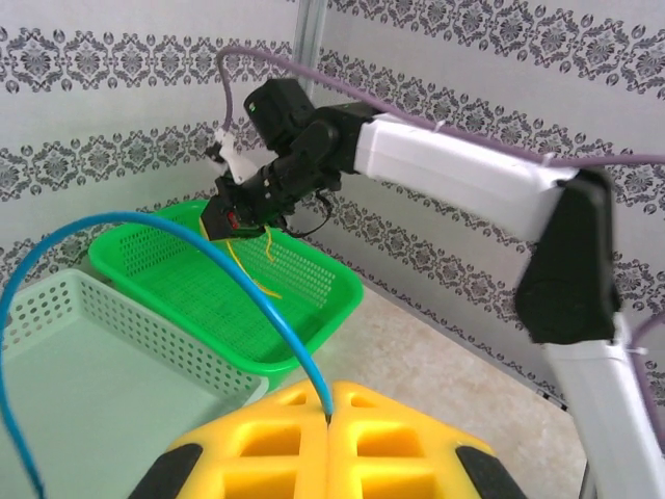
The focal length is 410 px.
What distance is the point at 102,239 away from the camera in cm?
60.6

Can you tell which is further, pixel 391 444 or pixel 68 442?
pixel 68 442

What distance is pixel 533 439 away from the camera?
576 millimetres

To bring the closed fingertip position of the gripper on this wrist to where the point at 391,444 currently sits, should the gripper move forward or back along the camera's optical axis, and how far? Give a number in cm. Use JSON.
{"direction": "back", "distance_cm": 2.1}

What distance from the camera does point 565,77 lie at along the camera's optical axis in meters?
0.551

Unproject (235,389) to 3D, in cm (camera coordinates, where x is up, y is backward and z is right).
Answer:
(-17.0, -50.9, -11.3)

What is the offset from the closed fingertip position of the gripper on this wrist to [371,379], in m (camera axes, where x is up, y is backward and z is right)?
(-0.156, -0.518, 0.068)

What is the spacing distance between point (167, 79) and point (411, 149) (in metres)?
0.446

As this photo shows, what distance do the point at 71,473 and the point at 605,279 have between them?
531 mm

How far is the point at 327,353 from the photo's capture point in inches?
25.09

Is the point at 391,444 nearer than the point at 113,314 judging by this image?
Yes

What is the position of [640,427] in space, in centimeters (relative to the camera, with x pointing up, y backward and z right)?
(-13.4, -31.0, 24.2)

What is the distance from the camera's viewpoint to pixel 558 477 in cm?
53.3

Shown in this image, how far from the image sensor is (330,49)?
763mm

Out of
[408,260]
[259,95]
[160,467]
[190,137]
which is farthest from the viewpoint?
[408,260]

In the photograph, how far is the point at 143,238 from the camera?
67.4cm

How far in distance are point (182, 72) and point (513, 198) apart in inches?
21.30

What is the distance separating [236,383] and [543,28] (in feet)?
2.027

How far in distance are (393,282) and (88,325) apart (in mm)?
555

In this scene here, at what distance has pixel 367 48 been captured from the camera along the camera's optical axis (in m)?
0.717

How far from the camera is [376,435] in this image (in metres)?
0.072

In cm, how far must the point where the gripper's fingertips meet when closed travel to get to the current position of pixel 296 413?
2.1

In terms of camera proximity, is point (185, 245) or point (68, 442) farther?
point (185, 245)

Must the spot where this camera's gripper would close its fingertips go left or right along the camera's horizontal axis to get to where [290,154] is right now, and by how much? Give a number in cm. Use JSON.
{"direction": "left", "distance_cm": 4.0}

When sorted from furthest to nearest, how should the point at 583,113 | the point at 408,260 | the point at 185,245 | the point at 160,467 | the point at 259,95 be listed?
1. the point at 408,260
2. the point at 185,245
3. the point at 583,113
4. the point at 259,95
5. the point at 160,467

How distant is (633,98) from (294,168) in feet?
1.458

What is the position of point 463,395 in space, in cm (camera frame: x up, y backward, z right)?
(-21.7, -62.0, 21.1)
